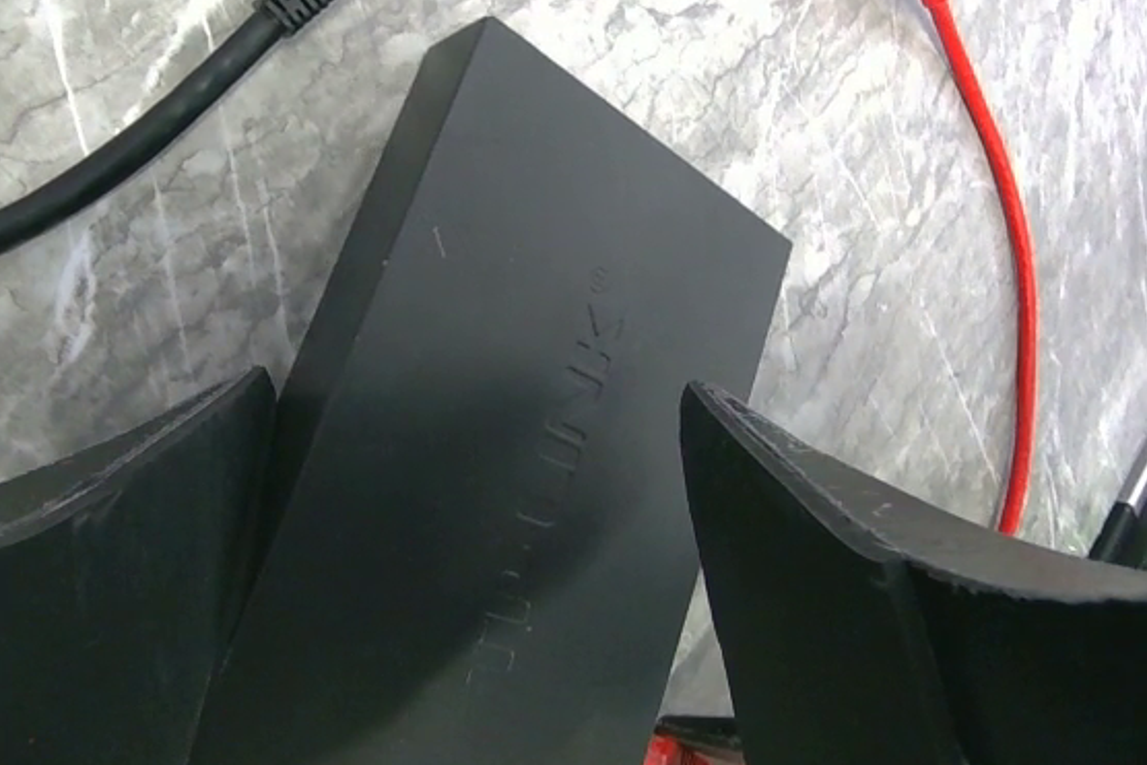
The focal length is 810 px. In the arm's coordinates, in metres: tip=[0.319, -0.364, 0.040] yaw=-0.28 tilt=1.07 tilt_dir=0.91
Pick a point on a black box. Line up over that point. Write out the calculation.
Black box: at (463, 617)
Going straight down, the gripper lands at: (472, 398)
Gap right in the picture ≈ -0.001 m
Gap up in the picture ≈ -0.040 m
Picture right, in the arm's axes = (cos(yaw), sin(yaw)) = (cos(-0.28), sin(-0.28)) = (0.961, -0.276)
Picture up, in the arm's axes = (-sin(yaw), cos(yaw)) = (0.276, 0.961)
Move = gap right × picture right + gap up × picture up = -0.001 × (0.961, -0.276) + (-0.040) × (0.276, 0.961) = (-0.012, -0.038) m
Goal = tip + move = (0.319, -0.364) + (-0.012, -0.038) = (0.307, -0.402) m
Distance to move = √((-0.012)² + (-0.038)²) = 0.040 m
Lined up before the move (within 0.02 m)? 0.040 ≥ 0.02, so no
